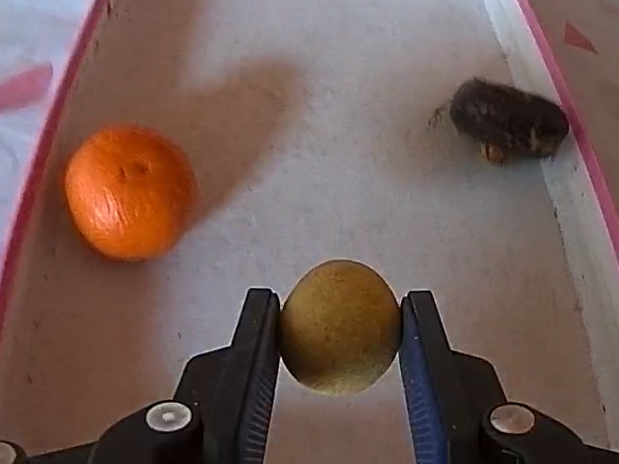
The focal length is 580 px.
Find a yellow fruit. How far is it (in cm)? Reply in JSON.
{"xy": [338, 324], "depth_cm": 10.3}
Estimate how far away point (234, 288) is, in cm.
17.0
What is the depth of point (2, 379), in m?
0.120
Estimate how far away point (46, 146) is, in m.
0.158
